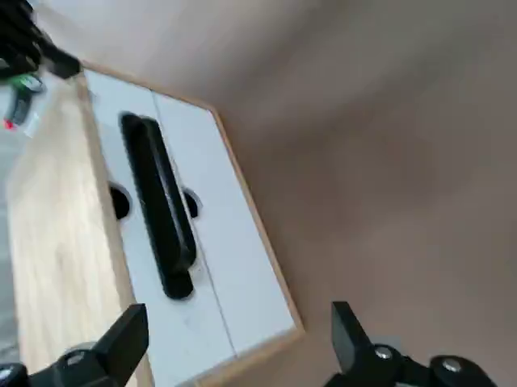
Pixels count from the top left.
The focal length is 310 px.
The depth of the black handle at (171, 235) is 27 centimeters.
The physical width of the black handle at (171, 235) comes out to 4 centimeters.
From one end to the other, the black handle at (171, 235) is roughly 19 centimeters.
